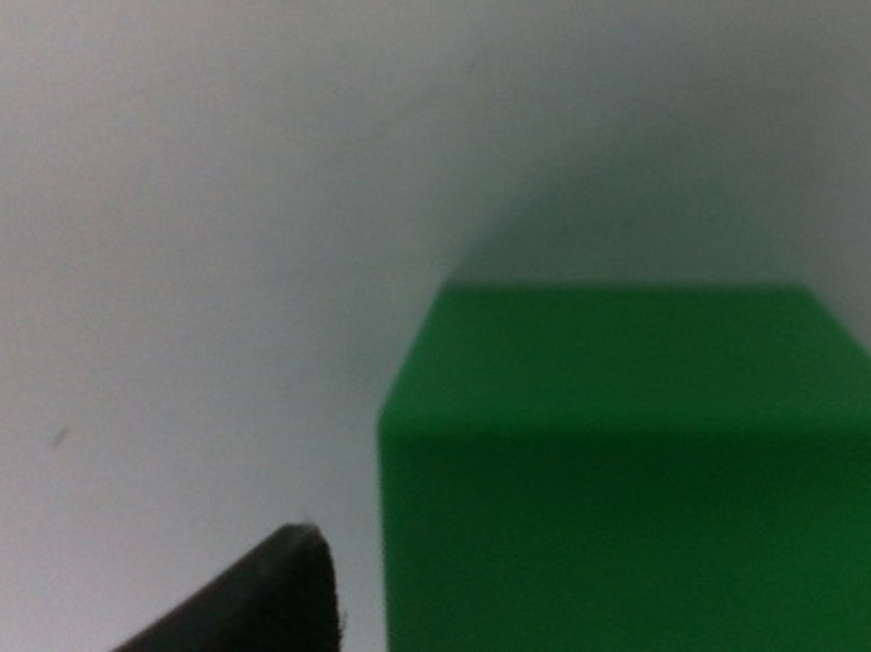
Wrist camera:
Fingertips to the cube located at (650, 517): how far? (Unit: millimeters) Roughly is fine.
17 millimeters
